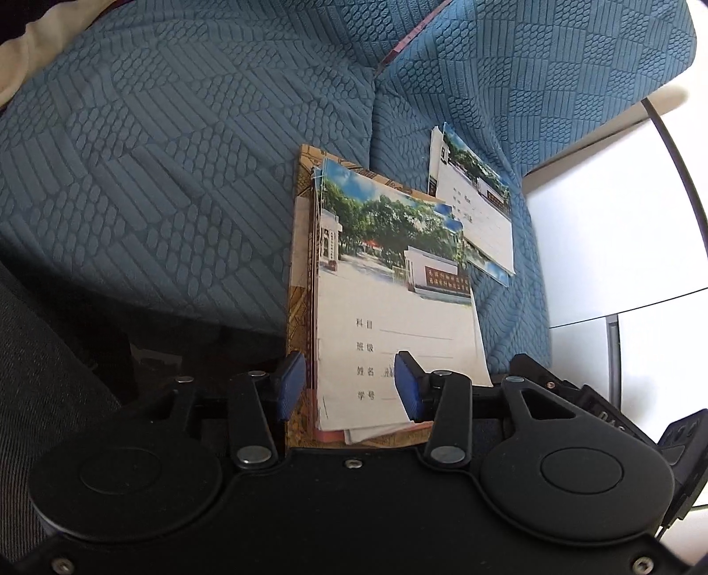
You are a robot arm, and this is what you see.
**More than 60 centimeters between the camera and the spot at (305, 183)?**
no

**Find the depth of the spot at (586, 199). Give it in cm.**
Approximately 52.7 centimeters.

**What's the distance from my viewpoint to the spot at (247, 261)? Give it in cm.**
Estimated at 23.1 centimeters.

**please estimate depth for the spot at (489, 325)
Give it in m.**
Depth: 0.385 meters.

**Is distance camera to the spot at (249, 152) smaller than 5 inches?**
no

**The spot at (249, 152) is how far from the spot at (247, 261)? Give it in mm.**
They're about 98 millimeters apart.

